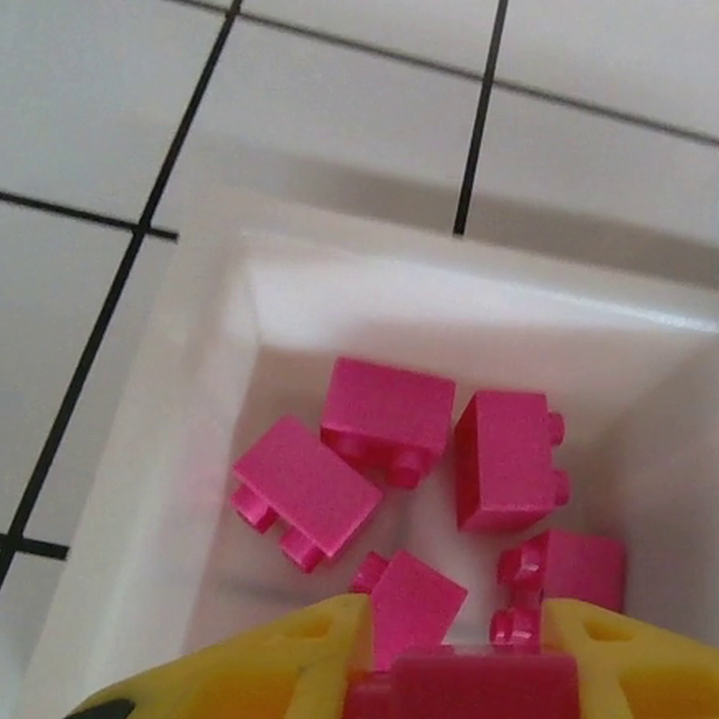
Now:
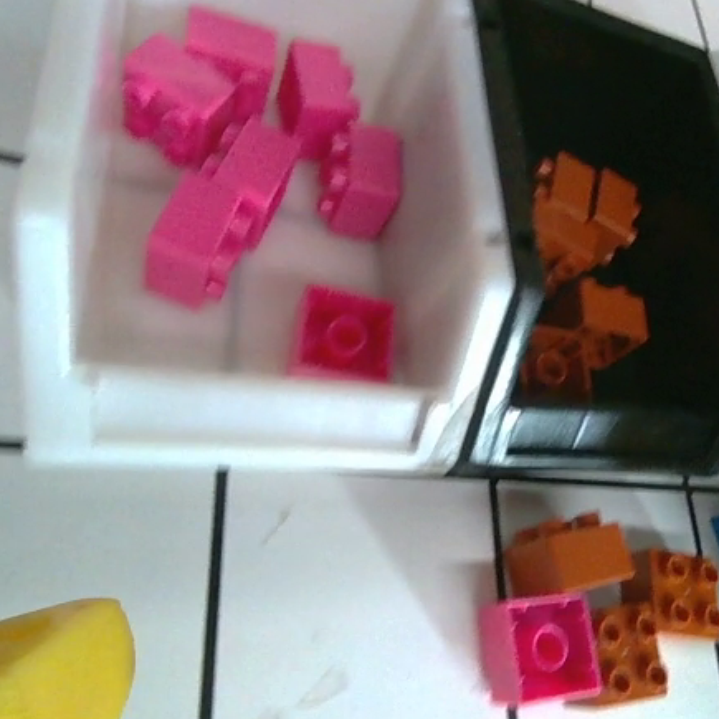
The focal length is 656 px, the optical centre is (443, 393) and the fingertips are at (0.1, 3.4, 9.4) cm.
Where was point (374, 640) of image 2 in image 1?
out of view
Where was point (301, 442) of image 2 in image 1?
out of view
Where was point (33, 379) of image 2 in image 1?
out of view
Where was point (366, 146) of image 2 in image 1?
[569, 571]
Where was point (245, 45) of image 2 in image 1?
[404, 415]
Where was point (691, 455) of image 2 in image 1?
out of view
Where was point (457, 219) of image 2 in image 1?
out of view
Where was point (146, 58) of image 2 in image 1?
[259, 473]
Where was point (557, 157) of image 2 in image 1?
out of view
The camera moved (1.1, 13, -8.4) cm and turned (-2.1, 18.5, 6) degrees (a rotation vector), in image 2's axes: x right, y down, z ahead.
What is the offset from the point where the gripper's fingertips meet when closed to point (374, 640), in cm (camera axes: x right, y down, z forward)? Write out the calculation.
Same point in image 1: out of view, so can't triangulate
Estimated depth ≈ 21.2 cm
Right of the camera = (x − centre x) × depth ÷ focal length = (374 − 443) × 21.2 ÷ 656 = -2.2 cm
Down from the camera = (y − centre y) × depth ÷ focal length = (640 − 393) × 21.2 ÷ 656 = 8.0 cm
Offset = (right, down, depth) − fingertips = (-2.2, 8.0, 21.2) − (0.1, 3.4, 9.4) = (-2.3, 4.6, 11.8) cm
Is that point where the fingertips would close? no
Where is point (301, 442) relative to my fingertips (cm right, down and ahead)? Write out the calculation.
Same point in image 1: out of view, so can't triangulate
Estimated depth ≈ 19.1 cm
Right of the camera = (x − centre x) × depth ÷ focal length = (301 − 443) × 19.1 ÷ 656 = -4.1 cm
Down from the camera = (y − centre y) × depth ÷ focal length = (442 − 393) × 19.1 ÷ 656 = 1.4 cm
Offset = (right, down, depth) − fingertips = (-4.1, 1.4, 19.1) − (0.1, 3.4, 9.4) = (-4.2, -2.0, 9.7) cm
Is that point where the fingertips would close? no
